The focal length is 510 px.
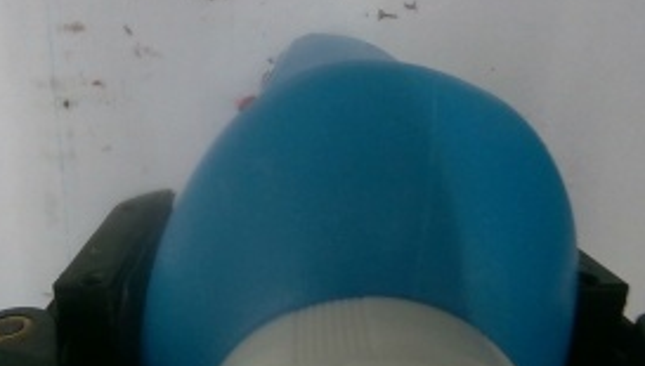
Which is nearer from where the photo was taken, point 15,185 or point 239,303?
point 239,303

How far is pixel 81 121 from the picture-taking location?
215 mm

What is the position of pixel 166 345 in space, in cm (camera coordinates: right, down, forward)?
(-2.2, 2.3, 7.1)

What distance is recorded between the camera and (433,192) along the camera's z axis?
71 millimetres

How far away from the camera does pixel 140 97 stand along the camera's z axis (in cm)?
21.5

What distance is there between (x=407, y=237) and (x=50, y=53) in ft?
0.647

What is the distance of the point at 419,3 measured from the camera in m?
0.217

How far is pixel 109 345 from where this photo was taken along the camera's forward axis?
0.071 m

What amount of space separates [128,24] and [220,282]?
6.84 inches

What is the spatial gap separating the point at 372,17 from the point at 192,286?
17.2 cm

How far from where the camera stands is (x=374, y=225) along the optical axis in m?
0.068

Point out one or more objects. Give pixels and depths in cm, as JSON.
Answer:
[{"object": "blue bottle", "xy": [365, 218], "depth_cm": 6.8}]

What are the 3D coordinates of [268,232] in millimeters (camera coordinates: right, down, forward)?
(-7, 7, 68)

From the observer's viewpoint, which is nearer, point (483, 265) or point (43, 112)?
point (483, 265)

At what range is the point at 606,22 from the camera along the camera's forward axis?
0.226m

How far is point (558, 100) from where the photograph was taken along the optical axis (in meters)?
0.232

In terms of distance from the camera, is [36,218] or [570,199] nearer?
[36,218]

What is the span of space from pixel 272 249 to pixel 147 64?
170mm
